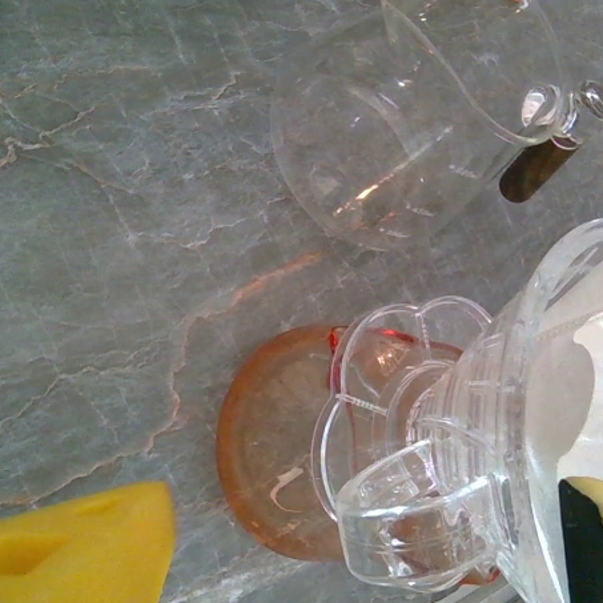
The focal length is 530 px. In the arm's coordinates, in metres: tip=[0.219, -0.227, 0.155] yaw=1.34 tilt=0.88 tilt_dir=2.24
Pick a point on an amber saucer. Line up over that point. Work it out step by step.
Amber saucer: pixel (262, 458)
Spot straight below the gripper: (149, 459)
Offset right in the picture ≈ 0.049 m
Offset up in the picture ≈ -0.002 m
Picture right, in the arm's axes = (cos(yaw), sin(yaw)) = (cos(1.34), sin(1.34)) = (0.229, 0.973)
Picture up, in the arm's axes = (-sin(yaw), cos(yaw)) = (-0.973, 0.229)
Move = offset right × picture right + offset up × picture up = 0.049 × (0.229, 0.973) + (-0.002) × (-0.973, 0.229) = (0.013, 0.047) m
Target = tip + move = (0.219, -0.227) + (0.013, 0.047) = (0.232, -0.180) m
Length of the move = √(0.013² + 0.047²) = 0.049 m
Lined up to begin with (within 0.02 m)? 0.049 ≥ 0.02, so no
